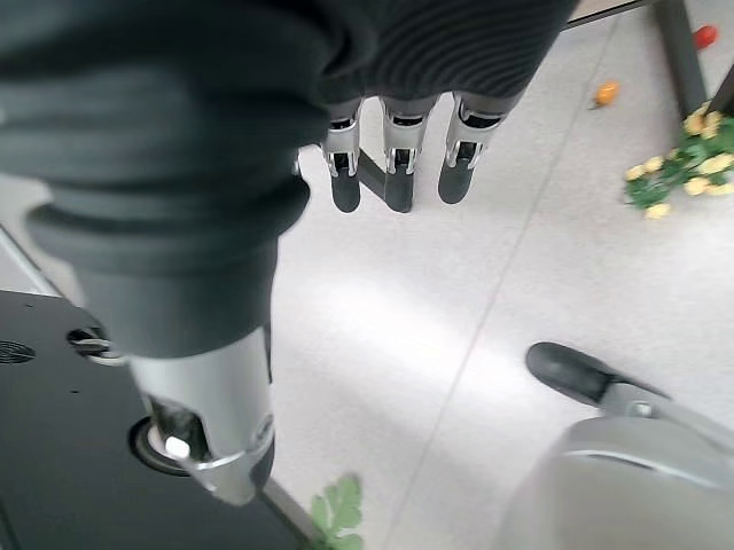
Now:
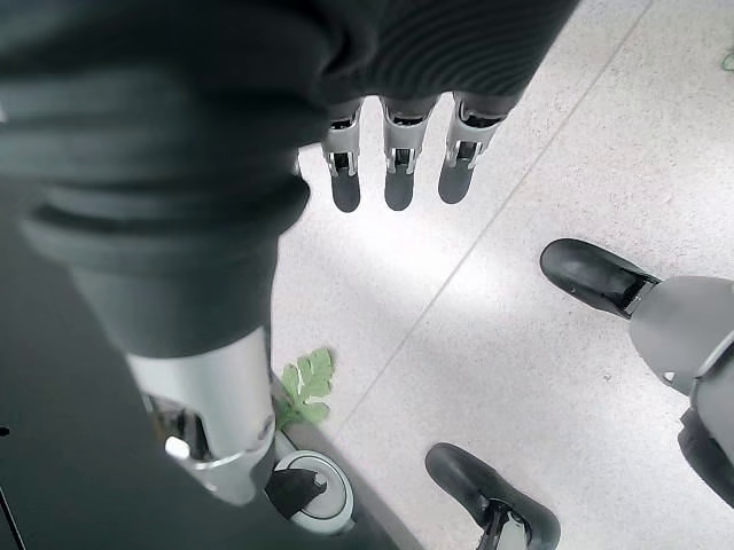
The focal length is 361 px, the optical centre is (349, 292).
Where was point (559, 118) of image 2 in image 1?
[508, 249]
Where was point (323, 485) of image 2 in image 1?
out of view
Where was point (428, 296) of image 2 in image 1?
[439, 404]
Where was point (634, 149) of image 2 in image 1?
[574, 267]
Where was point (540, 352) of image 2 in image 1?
[549, 451]
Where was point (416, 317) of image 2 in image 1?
[430, 431]
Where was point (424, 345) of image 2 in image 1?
[443, 458]
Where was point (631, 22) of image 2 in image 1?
[544, 174]
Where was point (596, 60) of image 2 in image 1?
[525, 204]
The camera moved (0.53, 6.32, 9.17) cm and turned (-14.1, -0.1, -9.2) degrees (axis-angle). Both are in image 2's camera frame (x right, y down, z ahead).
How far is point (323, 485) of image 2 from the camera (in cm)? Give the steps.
In image 1: out of view, so can't triangulate
Depth ≈ 59.6 cm
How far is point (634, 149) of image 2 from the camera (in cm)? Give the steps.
In image 1: (574, 267)
Lens distortion: small
With the camera's turn undone = (574, 267) rotated by (14.1, 0.1, 9.2) degrees = (591, 213)
Shift in y = 213 - 149 = 64 px
Pixels from centre = 213 - 292 = -79 px
Depth = (focal length * move down - pixels from centre * move ahead) / shift = (361 * 6.32 - (-79) * 9.17) / 64 = (2281.52 - (-724.43)) / 64 = 3005.95 / 64 = 47.0 cm
